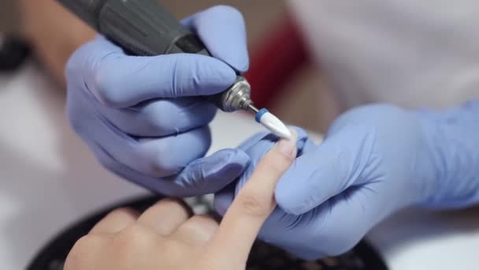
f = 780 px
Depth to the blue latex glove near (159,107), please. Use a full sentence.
The blue latex glove near (159,107) has a depth from the camera of 455 mm.
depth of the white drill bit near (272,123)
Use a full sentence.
Looking through the camera, the white drill bit near (272,123) is about 442 mm away.
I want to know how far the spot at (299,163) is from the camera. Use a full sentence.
Measured from the camera, the spot at (299,163) is 442 mm away.
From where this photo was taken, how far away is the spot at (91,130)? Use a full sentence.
The spot at (91,130) has a depth from the camera of 506 mm.
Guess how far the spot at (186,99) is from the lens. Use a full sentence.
Along the camera's viewing axis, the spot at (186,99) is 469 mm out.
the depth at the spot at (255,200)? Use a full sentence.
From the lens, the spot at (255,200) is about 414 mm away.
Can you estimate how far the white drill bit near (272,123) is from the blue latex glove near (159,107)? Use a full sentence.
The 3D distance between the blue latex glove near (159,107) and the white drill bit near (272,123) comes to 67 mm.
